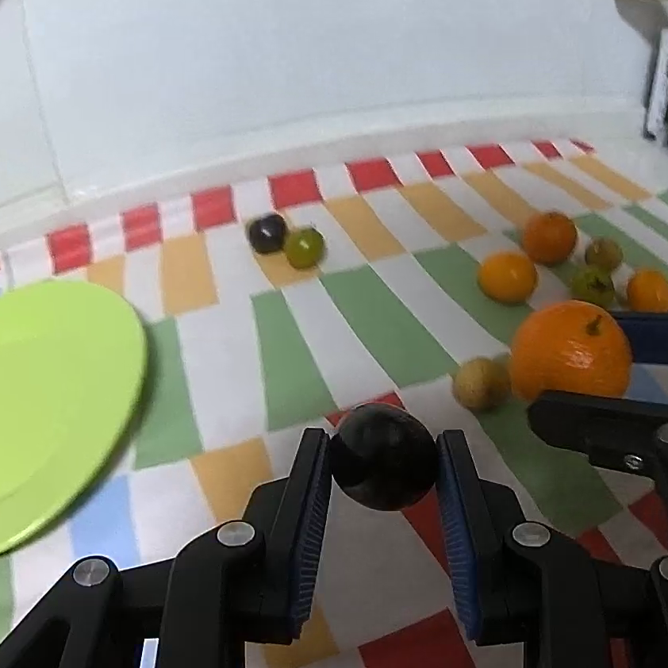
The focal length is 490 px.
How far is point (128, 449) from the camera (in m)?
0.216
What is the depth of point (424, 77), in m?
0.443
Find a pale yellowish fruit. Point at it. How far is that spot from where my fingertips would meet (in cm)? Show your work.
Where the fingertips would meet: pixel (381, 447), depth ≈ 13.1 cm
Pale yellowish fruit: pixel (481, 383), depth ≈ 22.7 cm
Ahead = object depth - fingertip depth = 22.7 - 13.1 = 9.6 cm
Right of the fingertips ≈ 4.7 cm
Down from the fingertips ≈ -0.5 cm
Straight-line distance = √(ahead² + right² + down²) = √(9.6² + 4.7² + (-0.5)²) = 10.7 cm
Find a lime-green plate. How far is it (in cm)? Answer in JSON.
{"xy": [8, 420], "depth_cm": 21.9}
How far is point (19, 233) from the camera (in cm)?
33.5
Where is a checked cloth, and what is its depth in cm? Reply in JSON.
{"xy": [309, 353], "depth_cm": 27.0}
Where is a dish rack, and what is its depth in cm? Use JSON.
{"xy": [662, 86], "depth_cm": 53.3}
